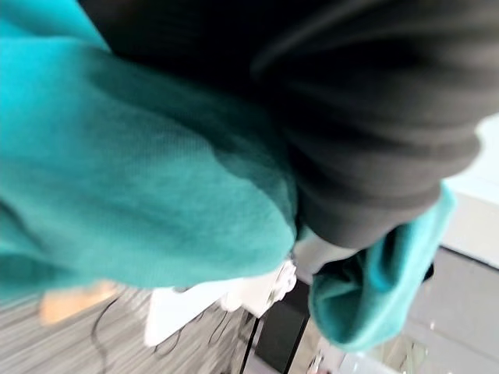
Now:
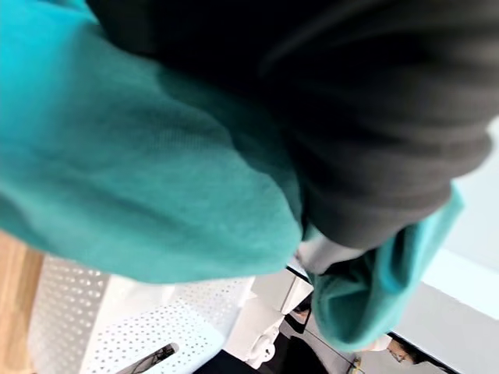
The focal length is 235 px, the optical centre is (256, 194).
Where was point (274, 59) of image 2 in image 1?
on the gripper
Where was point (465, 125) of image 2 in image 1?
on the gripper
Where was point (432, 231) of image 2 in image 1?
on the gripper
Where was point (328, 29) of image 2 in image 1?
on the gripper
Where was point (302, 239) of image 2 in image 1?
on the gripper
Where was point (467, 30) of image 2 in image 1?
on the gripper
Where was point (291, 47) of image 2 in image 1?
on the gripper
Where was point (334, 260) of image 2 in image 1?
on the gripper
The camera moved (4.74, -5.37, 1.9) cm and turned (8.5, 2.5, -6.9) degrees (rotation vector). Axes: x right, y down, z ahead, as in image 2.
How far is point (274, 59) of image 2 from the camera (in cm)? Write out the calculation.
Match in image 1: it moves with the camera, so can't triangulate
Depth by eye: about 6.9 cm
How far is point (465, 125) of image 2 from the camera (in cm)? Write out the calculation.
Match in image 1: it moves with the camera, so can't triangulate
Depth by eye: about 6.0 cm
